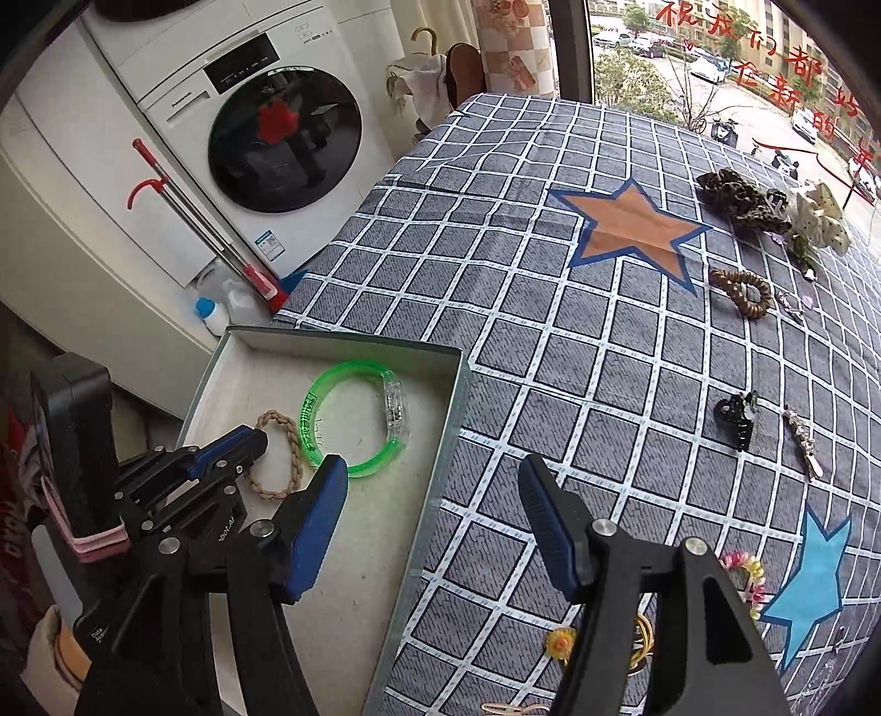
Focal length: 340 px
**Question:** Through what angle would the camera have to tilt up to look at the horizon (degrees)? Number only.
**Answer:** 59

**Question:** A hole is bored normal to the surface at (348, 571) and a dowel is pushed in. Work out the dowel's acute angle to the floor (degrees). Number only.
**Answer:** 89

